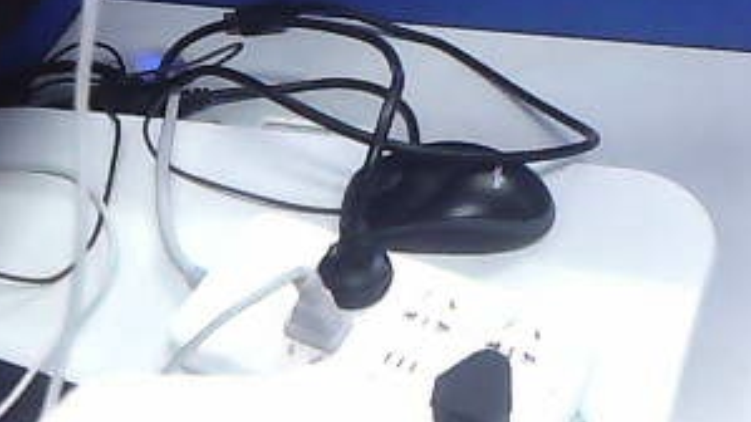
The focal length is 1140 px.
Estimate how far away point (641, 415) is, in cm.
51.6
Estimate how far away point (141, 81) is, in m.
0.742
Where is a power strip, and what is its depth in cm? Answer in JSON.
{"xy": [435, 312], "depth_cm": 53.1}
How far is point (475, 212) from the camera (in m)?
0.578
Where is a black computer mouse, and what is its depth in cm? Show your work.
Location: (430, 204)
Edges: (367, 198), (554, 217)
Size in pixels = √((554 - 367)² + (217 - 198)²) = 188 px
Physical size ≈ 9.7 cm
Depth = focal length × physical size / size in pixels = 1140 × 9.7 / 188 = 58.8 cm
